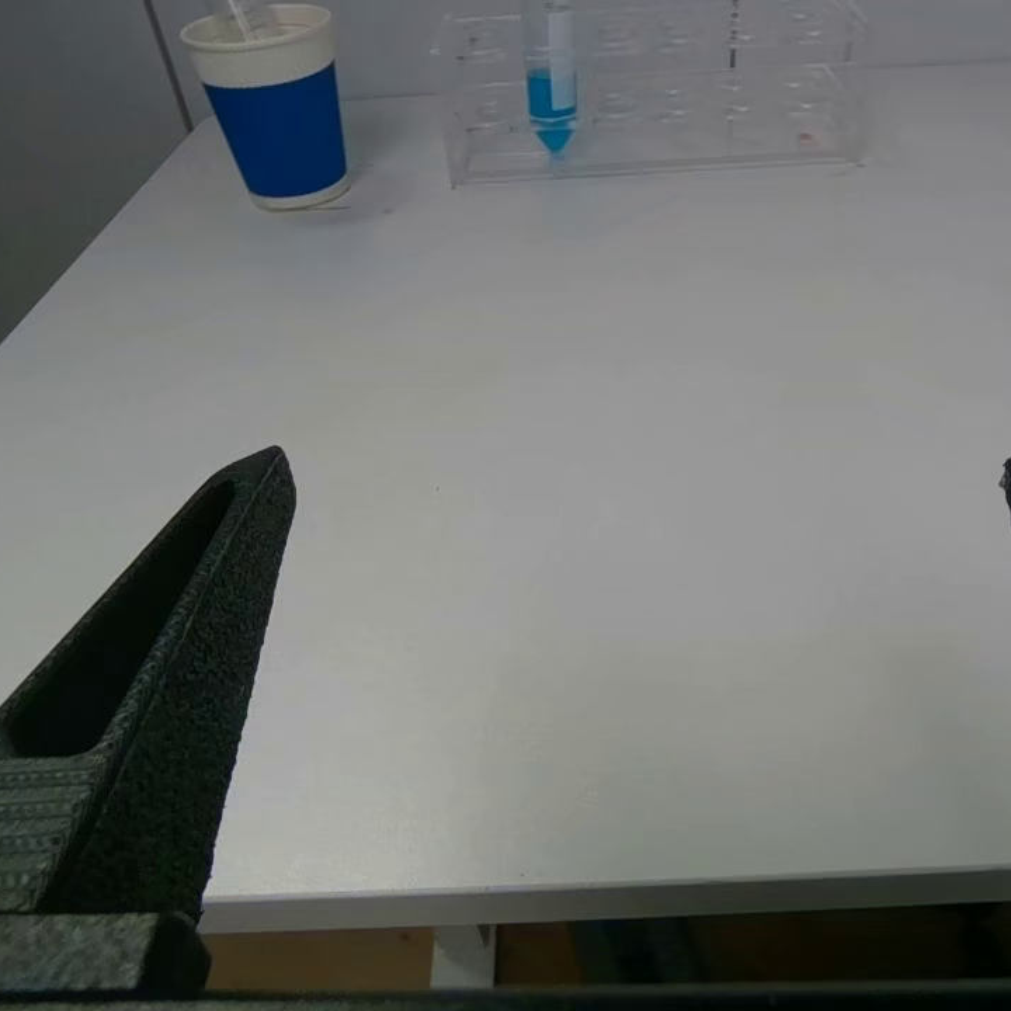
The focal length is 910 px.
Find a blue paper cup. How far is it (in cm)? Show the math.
Position in the image: (270, 75)
Edges: (219, 119), (337, 95)
Size in the image = √((337 - 219)² + (119 - 95)²) = 120 px
Physical size ≈ 6.5 cm
Distance = focal length × physical size / size in the image = 910 × 6.5 / 120 = 49.3 cm
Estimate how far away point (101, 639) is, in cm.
8.5
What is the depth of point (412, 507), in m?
0.321
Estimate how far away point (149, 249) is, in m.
0.492
